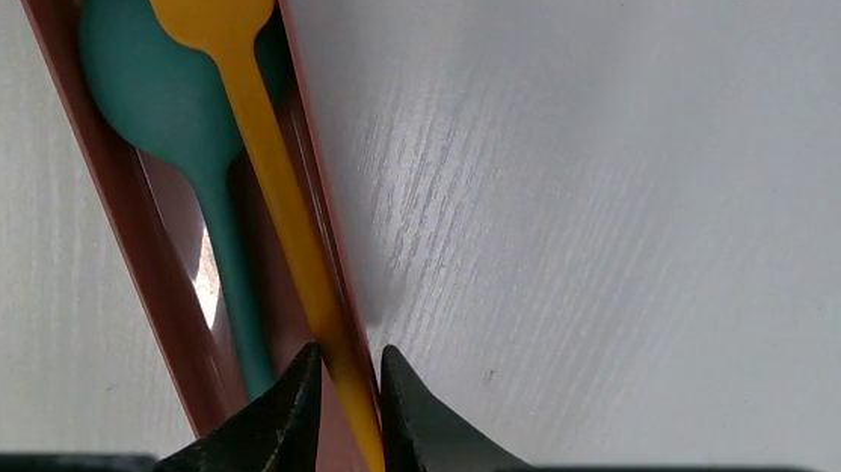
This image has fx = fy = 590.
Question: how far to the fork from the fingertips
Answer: Roughly 3.3in

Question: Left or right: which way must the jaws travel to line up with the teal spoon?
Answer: Left

